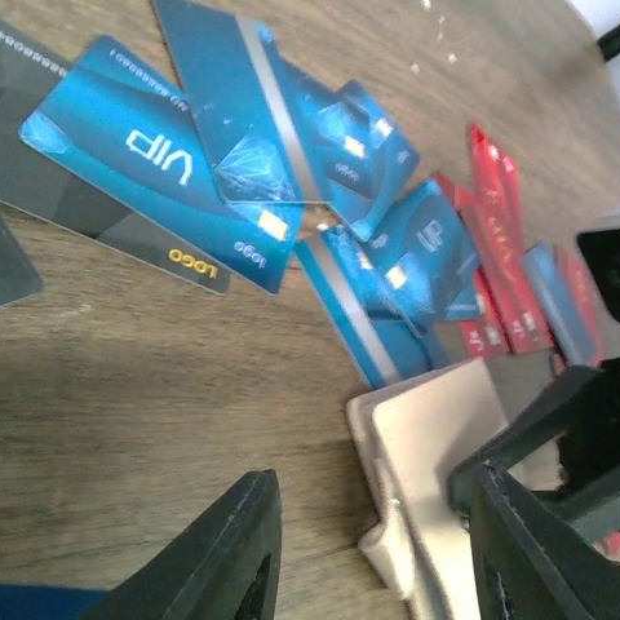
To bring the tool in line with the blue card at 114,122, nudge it left.
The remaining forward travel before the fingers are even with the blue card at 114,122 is nine centimetres.
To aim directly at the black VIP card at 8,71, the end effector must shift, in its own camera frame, up.
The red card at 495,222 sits twenty-four centimetres from the gripper's fingertips.
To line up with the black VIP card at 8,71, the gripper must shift left.
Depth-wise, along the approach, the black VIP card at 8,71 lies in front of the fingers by eight centimetres.
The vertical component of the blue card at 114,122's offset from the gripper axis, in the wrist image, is six centimetres up.
